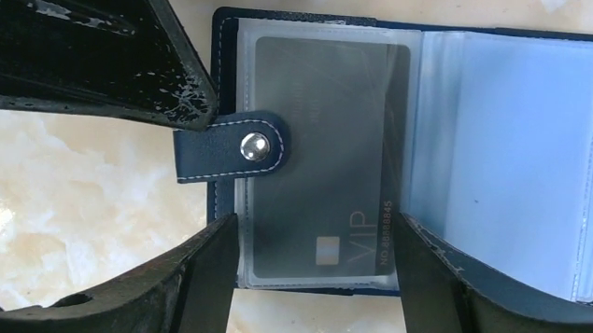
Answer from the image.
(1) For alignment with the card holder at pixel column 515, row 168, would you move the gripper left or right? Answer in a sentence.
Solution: To center on the card holder at pixel column 515, row 168, the arm must translate right.
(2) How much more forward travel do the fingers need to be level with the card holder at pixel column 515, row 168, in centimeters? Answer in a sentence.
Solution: The card holder at pixel column 515, row 168 lies ahead of the gripper tips, along the gripper axis, by 1.6 centimeters.
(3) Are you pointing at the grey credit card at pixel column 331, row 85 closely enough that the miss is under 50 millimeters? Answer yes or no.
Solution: yes
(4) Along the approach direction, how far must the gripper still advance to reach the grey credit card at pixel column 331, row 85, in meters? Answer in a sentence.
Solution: To be level with the grey credit card at pixel column 331, row 85, the gripper must still advance 0.034 meters.
